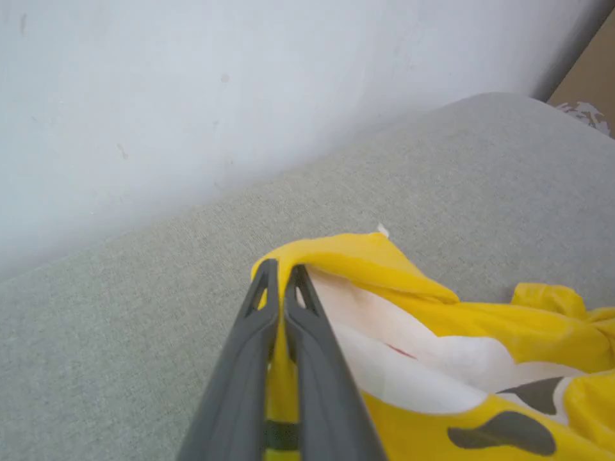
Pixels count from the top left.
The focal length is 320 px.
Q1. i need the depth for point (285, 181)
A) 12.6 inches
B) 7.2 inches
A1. A

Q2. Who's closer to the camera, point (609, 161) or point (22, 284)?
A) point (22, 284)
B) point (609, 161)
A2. A

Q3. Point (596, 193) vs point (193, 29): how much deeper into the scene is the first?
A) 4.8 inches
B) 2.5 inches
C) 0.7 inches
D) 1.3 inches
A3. B

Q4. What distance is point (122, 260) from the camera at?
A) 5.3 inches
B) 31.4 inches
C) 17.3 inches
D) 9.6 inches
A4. D

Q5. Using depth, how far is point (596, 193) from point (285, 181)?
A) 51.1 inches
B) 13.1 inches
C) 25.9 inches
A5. B

